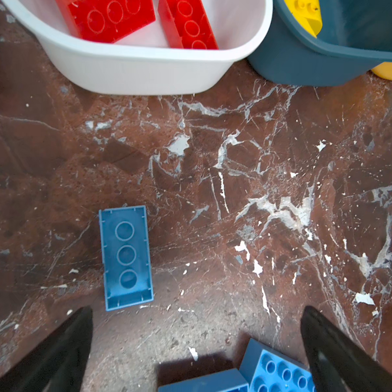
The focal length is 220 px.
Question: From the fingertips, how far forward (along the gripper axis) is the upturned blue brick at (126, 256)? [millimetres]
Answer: 61

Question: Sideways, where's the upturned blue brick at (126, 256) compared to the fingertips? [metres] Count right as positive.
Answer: -0.048

